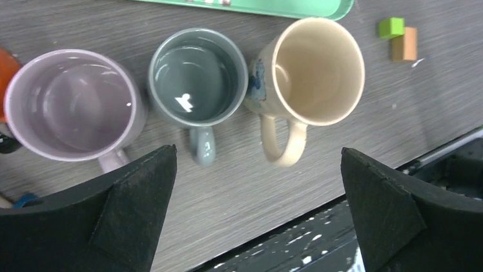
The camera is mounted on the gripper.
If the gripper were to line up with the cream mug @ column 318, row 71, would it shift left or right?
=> right
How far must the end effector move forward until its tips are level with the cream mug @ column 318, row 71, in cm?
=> 15.4 cm
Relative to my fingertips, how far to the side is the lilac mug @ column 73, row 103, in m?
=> left: 0.197 m
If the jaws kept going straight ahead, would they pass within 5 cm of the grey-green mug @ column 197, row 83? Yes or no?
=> no
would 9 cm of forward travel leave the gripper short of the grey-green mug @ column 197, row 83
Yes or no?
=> yes
